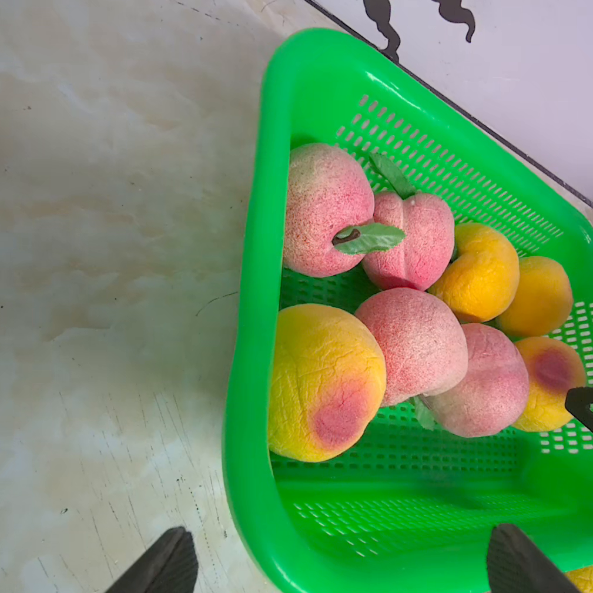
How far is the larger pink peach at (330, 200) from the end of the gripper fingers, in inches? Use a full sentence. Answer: The larger pink peach at (330, 200) is located 6.5 in from the end effector's fingertips.
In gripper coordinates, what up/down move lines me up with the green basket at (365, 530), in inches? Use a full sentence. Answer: For the arm to point straight at the green basket at (365, 530), its up/down shift in the gripper's own frame is 3.2 in down.
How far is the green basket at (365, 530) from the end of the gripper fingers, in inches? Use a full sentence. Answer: The green basket is located 4.2 in from the end effector's fingertips.
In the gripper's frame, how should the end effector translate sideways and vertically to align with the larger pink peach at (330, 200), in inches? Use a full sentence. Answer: To line the gripper up with the larger pink peach at (330, 200) in its own frame, it should move 0.1 in to the left and 1.9 in up.
